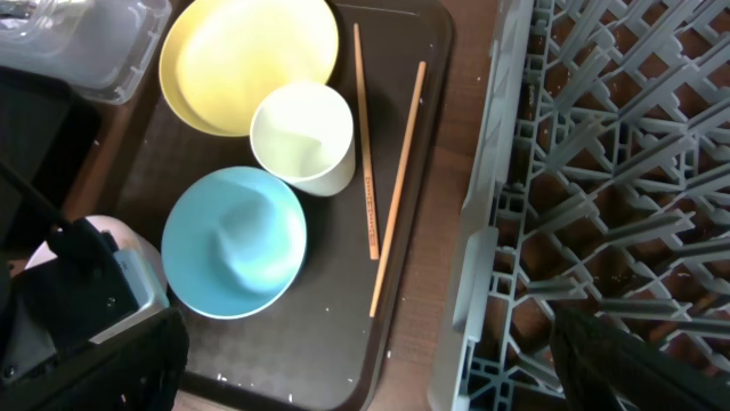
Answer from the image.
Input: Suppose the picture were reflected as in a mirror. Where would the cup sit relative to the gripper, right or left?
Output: right
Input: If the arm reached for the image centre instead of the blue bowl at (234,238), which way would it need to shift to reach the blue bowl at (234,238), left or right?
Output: left
